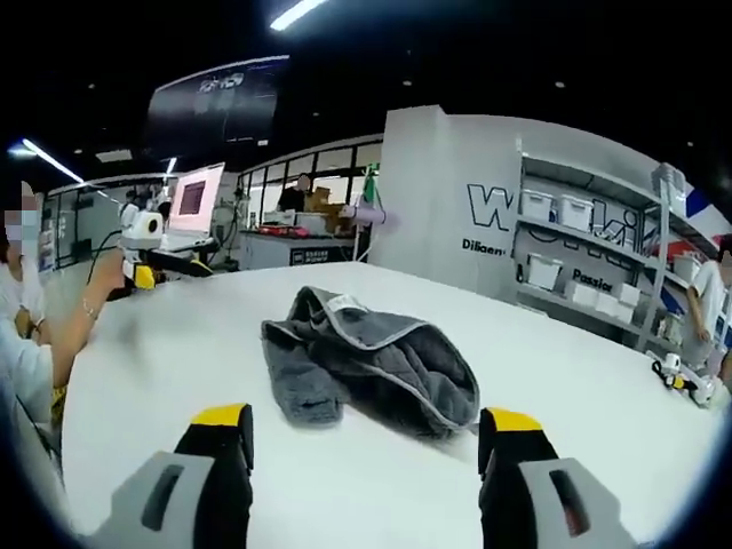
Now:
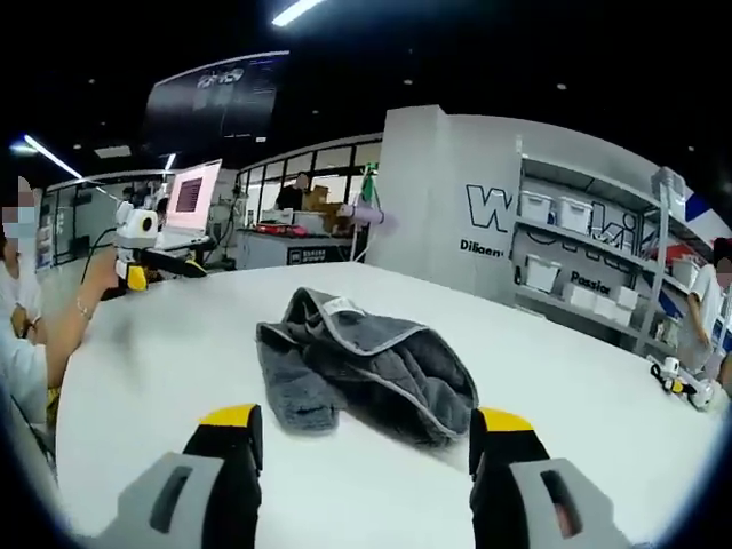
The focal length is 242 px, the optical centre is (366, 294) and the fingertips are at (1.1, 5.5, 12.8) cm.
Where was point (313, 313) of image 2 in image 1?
[318, 311]
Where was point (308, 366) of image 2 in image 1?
[313, 361]
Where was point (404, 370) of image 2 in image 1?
[406, 364]
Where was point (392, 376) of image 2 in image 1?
[395, 370]
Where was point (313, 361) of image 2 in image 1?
[319, 357]
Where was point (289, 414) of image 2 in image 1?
[295, 407]
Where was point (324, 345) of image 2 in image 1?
[328, 341]
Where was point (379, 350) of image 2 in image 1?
[382, 345]
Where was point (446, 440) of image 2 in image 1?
[448, 432]
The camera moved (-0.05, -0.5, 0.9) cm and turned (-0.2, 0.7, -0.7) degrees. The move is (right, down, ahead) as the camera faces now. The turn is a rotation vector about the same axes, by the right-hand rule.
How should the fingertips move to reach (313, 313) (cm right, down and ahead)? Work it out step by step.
In image 1: (318, 311)
Lens distortion: small
With the camera's turn undone = (318, 311) rotated by (0.2, -0.7, 0.7) degrees = (315, 310)
Parallax in y = 310 - 313 = -3 px, too small to triangulate
Depth by eye ≈ 34.4 cm
Right of the camera ≈ -7.7 cm
Down from the camera ≈ 2.8 cm
From the fingertips = (right, down, depth) - fingertips = (-7.7, 2.8, 34.4) - (1.1, 5.5, 12.8) = (-8.8, -2.7, 21.6) cm
Between the fingers? no
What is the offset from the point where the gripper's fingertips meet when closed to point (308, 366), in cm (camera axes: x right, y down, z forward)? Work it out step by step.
In image 1: (313, 361)
Lens distortion: small
With the camera's turn undone = (313, 361) rotated by (0.2, -0.7, 0.7) degrees = (309, 360)
Parallax in y = 360 - 366 = -6 px, too small to triangulate
Depth by eye ≈ 28.7 cm
Right of the camera ≈ -7.3 cm
Down from the camera ≈ 9.0 cm
From the fingertips = (right, down, depth) - fingertips = (-7.3, 9.0, 28.7) - (1.1, 5.5, 12.8) = (-8.4, 3.5, 15.9) cm
Between the fingers? no
